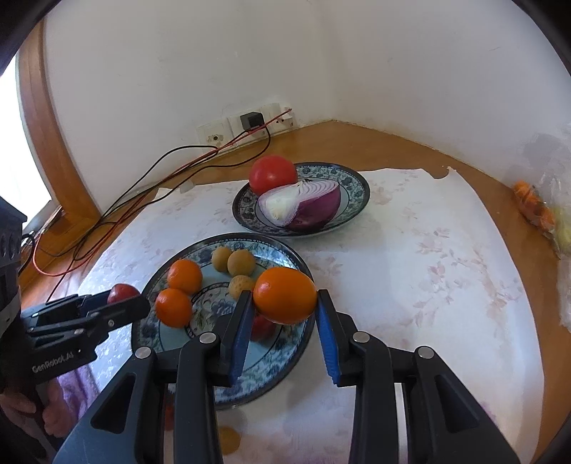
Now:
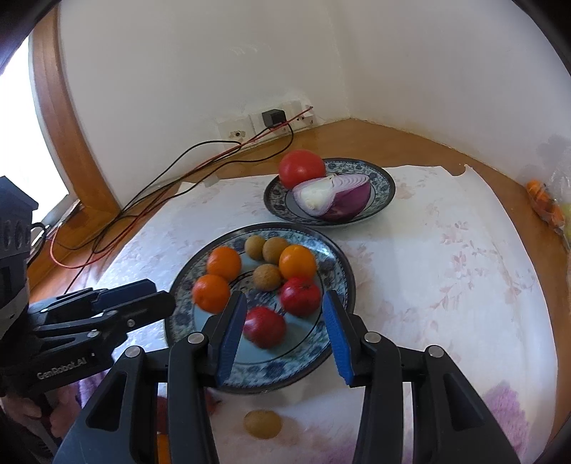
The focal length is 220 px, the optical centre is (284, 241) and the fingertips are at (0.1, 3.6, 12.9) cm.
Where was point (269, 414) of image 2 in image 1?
[226, 432]
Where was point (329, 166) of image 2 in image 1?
[304, 171]
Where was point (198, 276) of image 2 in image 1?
[164, 288]
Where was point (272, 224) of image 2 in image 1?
[237, 235]
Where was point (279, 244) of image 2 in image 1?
[244, 256]
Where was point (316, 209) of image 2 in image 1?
[280, 219]
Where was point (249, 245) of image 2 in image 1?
[216, 256]
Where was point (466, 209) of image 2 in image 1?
[448, 215]
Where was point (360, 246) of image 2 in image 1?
[329, 257]
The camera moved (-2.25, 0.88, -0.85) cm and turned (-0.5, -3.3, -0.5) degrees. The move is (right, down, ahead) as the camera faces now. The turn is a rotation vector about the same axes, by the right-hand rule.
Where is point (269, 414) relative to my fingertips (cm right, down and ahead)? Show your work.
Match in image 1: (226, 432)
Lens distortion: too large to triangulate
Estimated depth ≈ 10.4 cm
Right of the camera ≈ -0.9 cm
Down from the camera ≈ 10.8 cm
From the fingertips = (right, down, depth) - fingertips = (-0.9, 10.8, 10.4) - (0.1, 3.6, 12.9) = (-1.0, 7.2, -2.5) cm
Would the fingertips close on that exact spot? no
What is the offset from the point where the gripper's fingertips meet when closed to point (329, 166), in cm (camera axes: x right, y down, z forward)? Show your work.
Match in image 1: (304, 171)
Lens distortion: too large to triangulate
Estimated depth ≈ 33.4 cm
Right of the camera ≈ 7.3 cm
Down from the camera ≈ -12.0 cm
From the fingertips = (right, down, depth) - fingertips = (7.3, -12.0, 33.4) - (0.1, 3.6, 12.9) = (7.2, -15.6, 20.5) cm
Would the fingertips close on that exact spot? no
